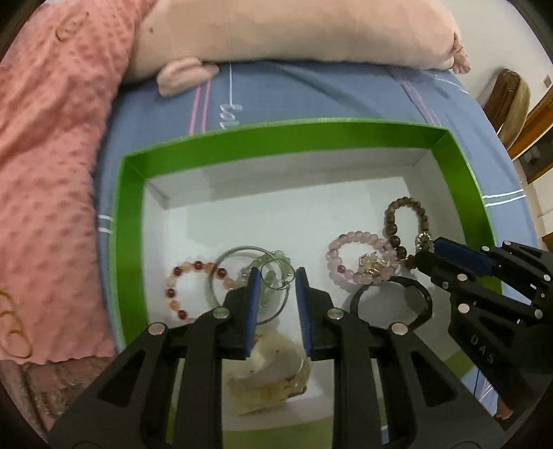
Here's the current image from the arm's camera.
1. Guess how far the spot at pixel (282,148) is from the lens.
I'd estimate 14.8 cm.
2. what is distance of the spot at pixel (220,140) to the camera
12.8 cm from the camera.
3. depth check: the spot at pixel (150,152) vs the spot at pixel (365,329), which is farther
The spot at pixel (150,152), it's more distant.
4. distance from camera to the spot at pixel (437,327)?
Roughly 15.3 cm.
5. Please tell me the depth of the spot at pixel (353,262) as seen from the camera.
Looks like 17.2 cm.
